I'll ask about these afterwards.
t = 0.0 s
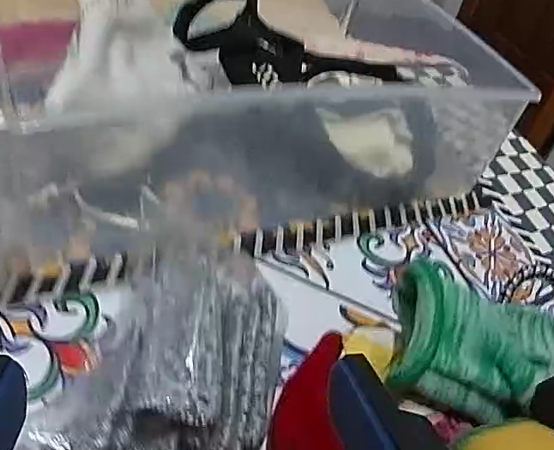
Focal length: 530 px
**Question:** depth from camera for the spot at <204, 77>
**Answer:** 23.5 centimetres

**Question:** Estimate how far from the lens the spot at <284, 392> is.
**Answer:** 16.9 centimetres

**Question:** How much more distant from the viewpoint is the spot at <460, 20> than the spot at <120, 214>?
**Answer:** 210.7 centimetres

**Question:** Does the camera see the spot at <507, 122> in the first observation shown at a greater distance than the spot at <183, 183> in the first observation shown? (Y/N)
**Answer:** Y

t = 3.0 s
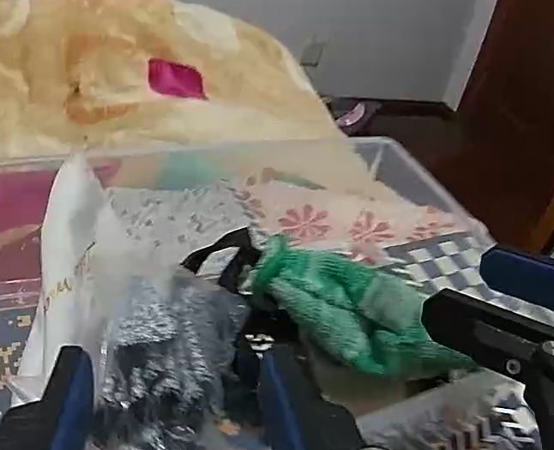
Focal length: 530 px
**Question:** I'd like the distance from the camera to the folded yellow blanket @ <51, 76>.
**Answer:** 62.5 centimetres

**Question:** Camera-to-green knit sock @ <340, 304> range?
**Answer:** 20.3 centimetres

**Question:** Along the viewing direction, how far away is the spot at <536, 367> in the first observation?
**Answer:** 15.4 centimetres

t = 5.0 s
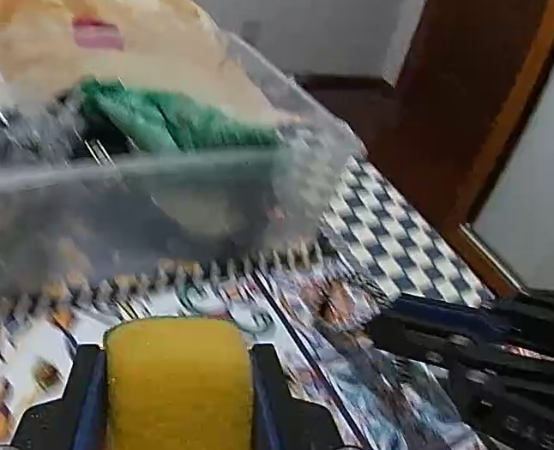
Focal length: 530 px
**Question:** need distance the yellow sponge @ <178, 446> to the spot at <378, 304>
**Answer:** 21.6 centimetres

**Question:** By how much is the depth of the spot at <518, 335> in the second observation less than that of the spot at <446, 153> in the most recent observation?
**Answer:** 213.5 centimetres

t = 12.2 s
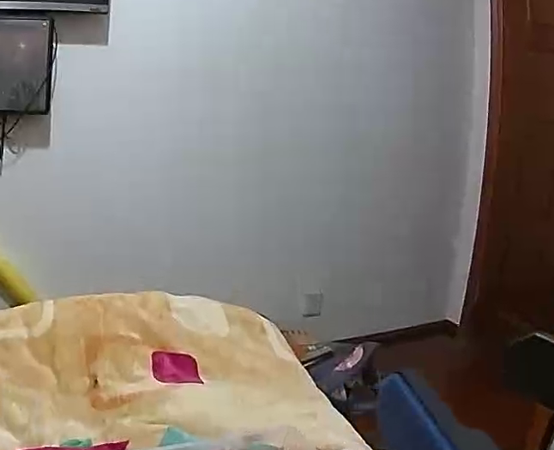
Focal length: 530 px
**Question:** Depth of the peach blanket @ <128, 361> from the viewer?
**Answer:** 83.8 centimetres

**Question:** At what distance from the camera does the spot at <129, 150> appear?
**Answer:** 161.7 centimetres

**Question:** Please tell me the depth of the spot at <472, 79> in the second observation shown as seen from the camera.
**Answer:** 228.5 centimetres

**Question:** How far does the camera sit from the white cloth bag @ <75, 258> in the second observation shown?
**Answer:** 18.2 centimetres

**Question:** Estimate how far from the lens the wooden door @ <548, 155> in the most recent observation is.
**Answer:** 203.0 centimetres

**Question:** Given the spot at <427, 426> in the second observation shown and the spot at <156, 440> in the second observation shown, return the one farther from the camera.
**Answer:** the spot at <427, 426> in the second observation shown

